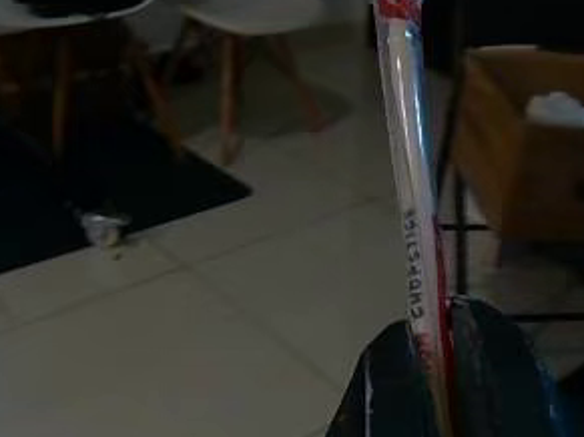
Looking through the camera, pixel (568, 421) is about 7.3 centimetres away.
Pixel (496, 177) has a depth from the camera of 109.5 centimetres.
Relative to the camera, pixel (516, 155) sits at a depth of 102.4 centimetres.
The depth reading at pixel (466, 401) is 8.1 centimetres.
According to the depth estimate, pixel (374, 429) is 7.9 centimetres from the camera.
